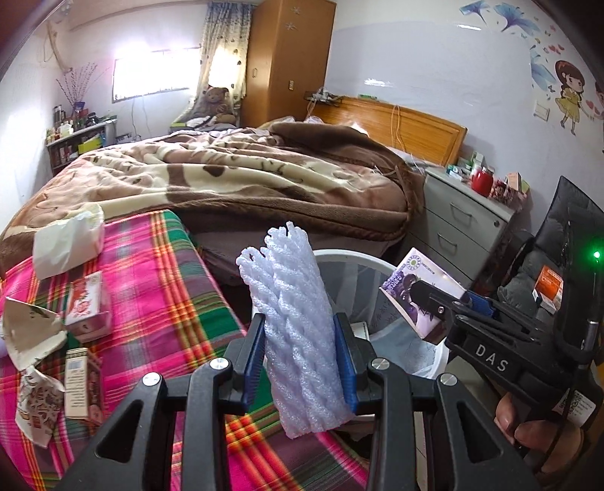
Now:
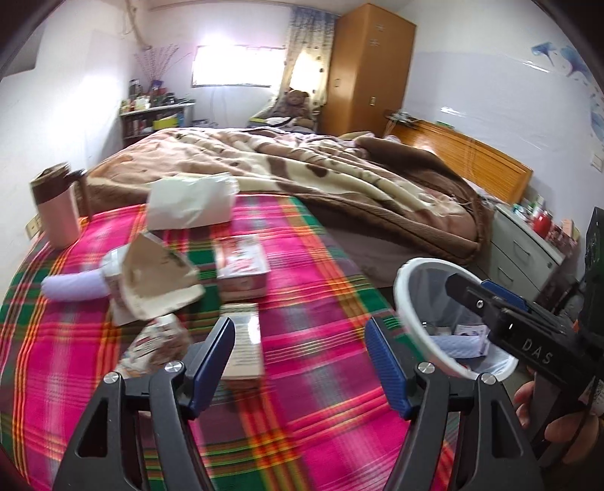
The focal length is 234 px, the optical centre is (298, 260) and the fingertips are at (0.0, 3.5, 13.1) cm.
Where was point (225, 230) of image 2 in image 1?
[94, 266]
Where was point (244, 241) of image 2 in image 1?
[90, 281]
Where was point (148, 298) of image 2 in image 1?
[25, 351]
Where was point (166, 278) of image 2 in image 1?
[36, 330]
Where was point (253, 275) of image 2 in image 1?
[87, 318]
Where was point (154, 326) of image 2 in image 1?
[25, 376]
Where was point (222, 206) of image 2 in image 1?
[86, 243]
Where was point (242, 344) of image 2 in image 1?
[75, 388]
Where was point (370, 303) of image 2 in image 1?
[213, 327]
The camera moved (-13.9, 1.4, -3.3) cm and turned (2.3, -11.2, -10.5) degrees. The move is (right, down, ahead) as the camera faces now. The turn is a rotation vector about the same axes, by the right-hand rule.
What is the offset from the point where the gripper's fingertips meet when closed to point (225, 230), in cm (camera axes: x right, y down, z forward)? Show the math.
Same point in image 1: (94, 266)
Lens distortion: too large to triangulate
Depth ~ 33.7 cm
Right of the camera ~ -11.0 cm
Down from the camera ~ -4.5 cm
Offset = (right, down, depth) - fingertips = (-11.0, -4.5, 33.7) - (0.0, 3.5, 13.1) = (-11.0, -8.0, 20.6) cm
Between the fingers? no
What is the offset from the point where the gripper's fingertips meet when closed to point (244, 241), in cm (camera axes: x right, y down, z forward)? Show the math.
Same point in image 1: (90, 281)
Lens distortion: too large to triangulate
Depth ~ 26.4 cm
Right of the camera ~ -6.3 cm
Down from the camera ~ -2.2 cm
Offset = (right, down, depth) - fingertips = (-6.3, -2.2, 26.4) - (0.0, 3.5, 13.1) = (-6.3, -5.7, 13.3) cm
Between the fingers? no
